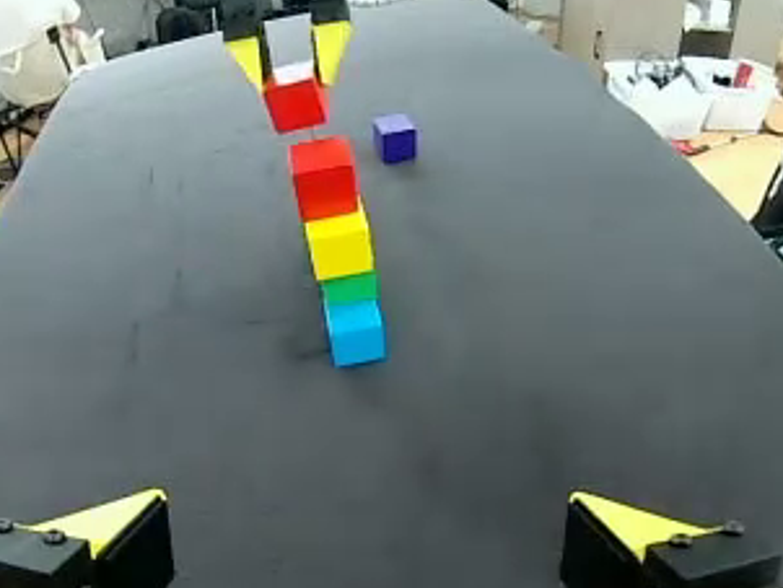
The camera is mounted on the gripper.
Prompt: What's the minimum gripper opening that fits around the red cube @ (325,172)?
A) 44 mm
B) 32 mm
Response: B)

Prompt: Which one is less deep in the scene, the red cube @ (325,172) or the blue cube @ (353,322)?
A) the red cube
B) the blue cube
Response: A)

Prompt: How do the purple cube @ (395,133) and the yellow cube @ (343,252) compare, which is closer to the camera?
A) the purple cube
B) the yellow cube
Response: B)

